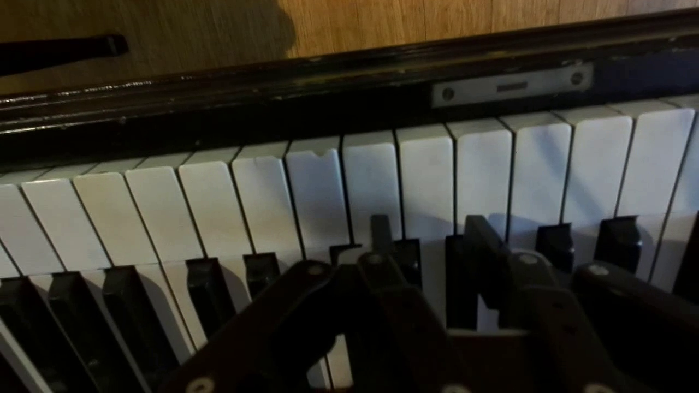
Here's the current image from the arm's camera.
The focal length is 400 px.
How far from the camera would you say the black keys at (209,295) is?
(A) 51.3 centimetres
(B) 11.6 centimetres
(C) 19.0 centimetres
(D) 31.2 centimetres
C
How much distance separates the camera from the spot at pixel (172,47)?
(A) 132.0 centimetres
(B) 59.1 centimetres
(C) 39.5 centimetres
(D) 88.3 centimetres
D
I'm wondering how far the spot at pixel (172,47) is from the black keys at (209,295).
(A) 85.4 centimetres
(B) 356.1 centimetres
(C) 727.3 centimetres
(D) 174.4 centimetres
A
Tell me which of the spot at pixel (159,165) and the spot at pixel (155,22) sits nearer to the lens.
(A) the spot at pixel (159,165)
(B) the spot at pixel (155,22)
A
